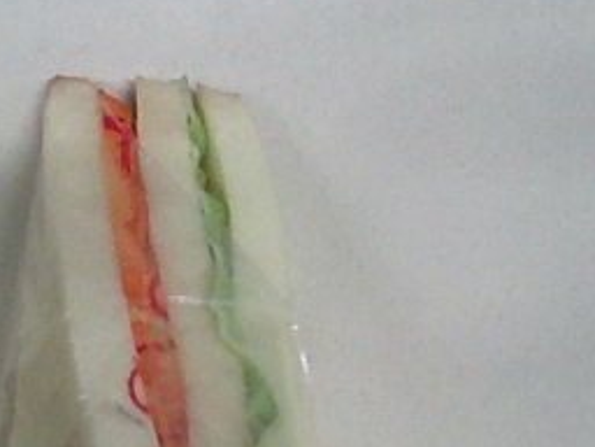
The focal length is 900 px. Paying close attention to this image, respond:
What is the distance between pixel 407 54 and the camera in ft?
0.789

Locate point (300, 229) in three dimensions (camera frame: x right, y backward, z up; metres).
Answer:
(0.001, -0.238, -0.002)

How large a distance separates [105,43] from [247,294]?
84mm

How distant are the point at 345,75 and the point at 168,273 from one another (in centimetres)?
9.4

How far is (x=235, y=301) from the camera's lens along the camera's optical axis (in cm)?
16.6

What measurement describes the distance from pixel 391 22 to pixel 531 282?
0.273 ft

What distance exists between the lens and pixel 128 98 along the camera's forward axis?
220mm

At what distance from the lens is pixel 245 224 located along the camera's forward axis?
19.1cm

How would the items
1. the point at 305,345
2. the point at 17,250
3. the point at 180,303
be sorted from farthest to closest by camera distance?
the point at 305,345 > the point at 17,250 > the point at 180,303

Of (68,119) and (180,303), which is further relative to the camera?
(68,119)

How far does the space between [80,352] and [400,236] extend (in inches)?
4.56

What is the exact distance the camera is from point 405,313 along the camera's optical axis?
0.248 meters

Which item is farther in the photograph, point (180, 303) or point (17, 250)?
point (17, 250)

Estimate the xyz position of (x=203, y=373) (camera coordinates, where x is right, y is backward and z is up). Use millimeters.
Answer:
(-16, -153, -26)

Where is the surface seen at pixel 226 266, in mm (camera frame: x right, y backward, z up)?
(-14, -172, -8)

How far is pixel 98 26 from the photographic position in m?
0.217

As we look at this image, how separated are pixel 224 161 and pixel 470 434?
0.113 metres

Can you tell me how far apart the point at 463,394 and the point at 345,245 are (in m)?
0.056

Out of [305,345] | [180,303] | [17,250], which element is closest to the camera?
[180,303]

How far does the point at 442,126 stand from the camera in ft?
0.805

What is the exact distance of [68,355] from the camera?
0.153 meters

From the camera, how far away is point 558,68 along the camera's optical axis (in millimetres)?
253
